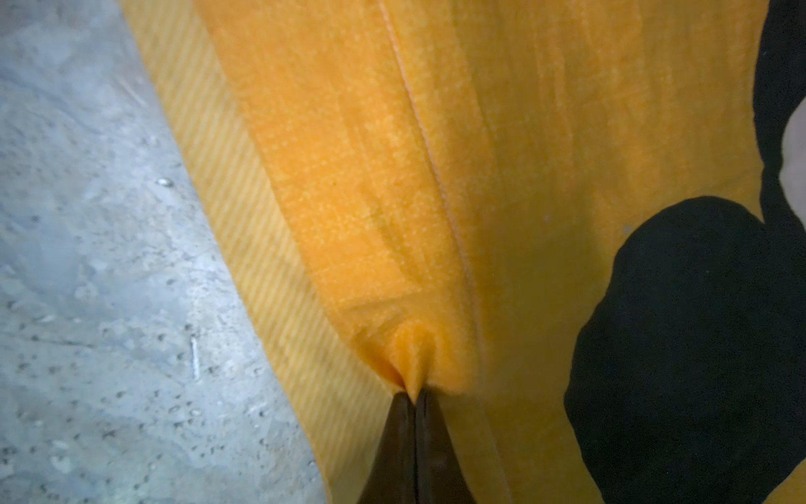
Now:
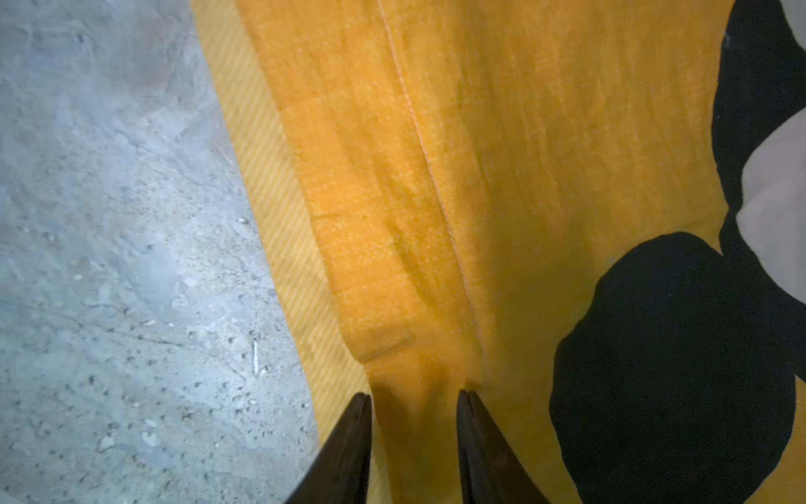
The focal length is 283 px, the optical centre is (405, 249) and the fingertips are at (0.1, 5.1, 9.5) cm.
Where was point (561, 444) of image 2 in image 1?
[580, 443]
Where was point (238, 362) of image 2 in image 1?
[173, 365]
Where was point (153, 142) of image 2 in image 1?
[26, 72]
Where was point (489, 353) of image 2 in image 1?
[488, 339]
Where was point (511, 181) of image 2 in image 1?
[520, 130]
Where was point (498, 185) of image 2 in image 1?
[504, 135]
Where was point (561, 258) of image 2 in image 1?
[572, 228]
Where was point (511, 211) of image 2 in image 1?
[520, 168]
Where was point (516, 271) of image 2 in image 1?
[522, 243]
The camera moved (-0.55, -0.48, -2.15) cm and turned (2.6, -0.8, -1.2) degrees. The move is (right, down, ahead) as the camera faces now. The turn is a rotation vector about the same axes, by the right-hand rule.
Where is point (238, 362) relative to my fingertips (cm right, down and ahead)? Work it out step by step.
In image 1: (173, 365)
Lens distortion: small
With the camera's turn undone = (173, 365) rotated by (-2.6, 0.8, 1.2) degrees = (173, 374)
Disparity in x = 173 - 238 = -65 px
Pixels from centre = 173 - 405 = -232 px
Depth = (focal length × move right - pixels from centre × move ahead) / disparity = (283 × (-0.55) - (-232) × (-2.15)) / (-65) = (-155.65 - 498.8) / (-65) = -654.45 / (-65) = 10.1 cm
Right of the camera ≈ -6.0 cm
Down from the camera ≈ 3.8 cm
Offset = (right, down, depth) - fingertips = (-6.0, 3.8, 10.1) - (0.1, 5.1, 9.5) = (-6.1, -1.3, 0.6) cm
Between the fingers? no
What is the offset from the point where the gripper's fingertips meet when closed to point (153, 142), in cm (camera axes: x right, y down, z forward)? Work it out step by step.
In image 1: (26, 72)
Lens distortion: small
With the camera's turn undone = (26, 72) rotated by (-2.6, 0.8, 1.2) degrees = (50, 85)
Disparity in x = 50 - 153 = -103 px
Pixels from centre = 50 - 405 = -355 px
Depth = (focal length × move right - pixels from centre × move ahead) / disparity = (283 × (-0.55) - (-355) × (-2.15)) / (-103) = (-155.65 - 763.25) / (-103) = -918.9 / (-103) = 8.9 cm
Right of the camera ≈ -8.0 cm
Down from the camera ≈ -3.2 cm
Offset = (right, down, depth) - fingertips = (-8.0, -3.2, 8.9) - (0.1, 5.1, 9.5) = (-8.1, -8.3, -0.6) cm
Between the fingers? no
